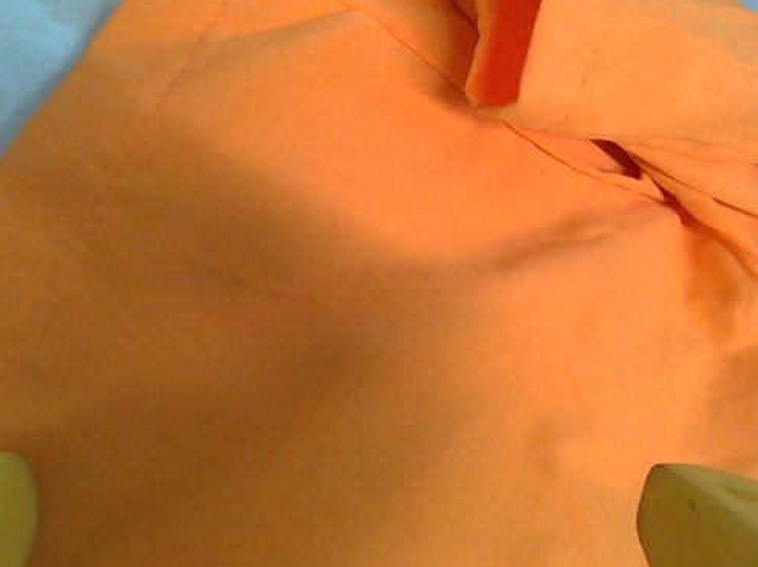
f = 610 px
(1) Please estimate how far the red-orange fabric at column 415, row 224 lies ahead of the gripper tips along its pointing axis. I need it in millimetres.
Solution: Around 77 mm
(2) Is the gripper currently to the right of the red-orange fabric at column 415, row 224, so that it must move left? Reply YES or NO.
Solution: NO
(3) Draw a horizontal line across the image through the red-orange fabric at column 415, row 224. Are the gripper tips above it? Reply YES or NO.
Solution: NO
